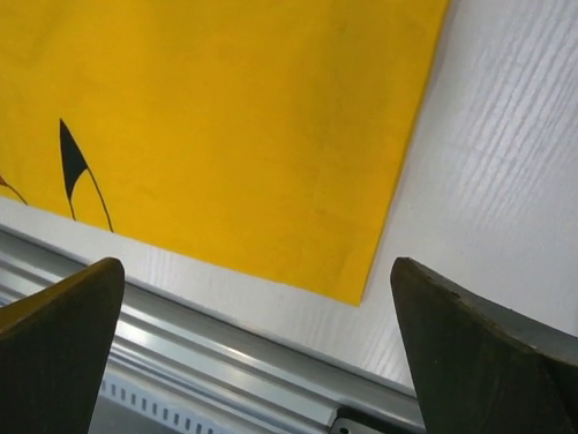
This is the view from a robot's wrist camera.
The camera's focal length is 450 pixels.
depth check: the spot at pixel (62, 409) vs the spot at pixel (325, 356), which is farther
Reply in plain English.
The more distant is the spot at pixel (325, 356).
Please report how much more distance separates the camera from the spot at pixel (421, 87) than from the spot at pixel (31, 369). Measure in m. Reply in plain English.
About 0.126m.
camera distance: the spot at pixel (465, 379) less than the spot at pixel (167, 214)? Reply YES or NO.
YES
